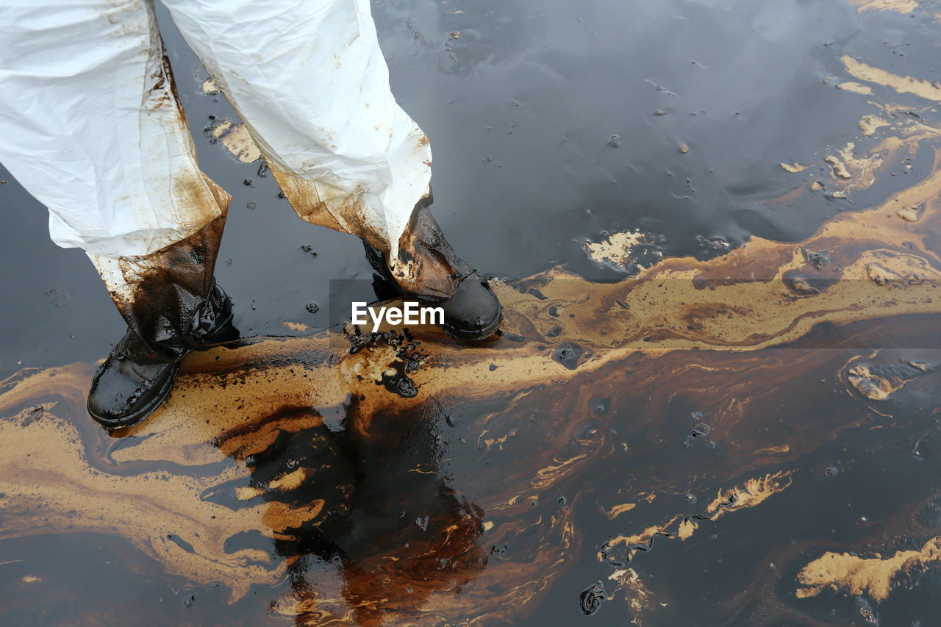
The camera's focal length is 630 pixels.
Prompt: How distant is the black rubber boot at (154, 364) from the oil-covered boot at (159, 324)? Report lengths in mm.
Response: About 59 millimetres.

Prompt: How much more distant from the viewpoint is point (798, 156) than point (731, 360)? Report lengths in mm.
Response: Something like 196 millimetres.

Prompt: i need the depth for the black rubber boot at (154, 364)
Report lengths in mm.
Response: 856 millimetres or so.

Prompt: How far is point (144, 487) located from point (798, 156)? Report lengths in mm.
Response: Close to 1127 millimetres.

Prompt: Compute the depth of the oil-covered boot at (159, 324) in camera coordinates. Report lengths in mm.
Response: Depth: 841 millimetres.

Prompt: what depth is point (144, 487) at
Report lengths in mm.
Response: It's 812 millimetres away.

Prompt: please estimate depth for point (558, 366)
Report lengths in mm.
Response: It's about 888 millimetres away.

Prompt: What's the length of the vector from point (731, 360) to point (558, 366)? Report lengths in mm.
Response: I'd say 242 millimetres.

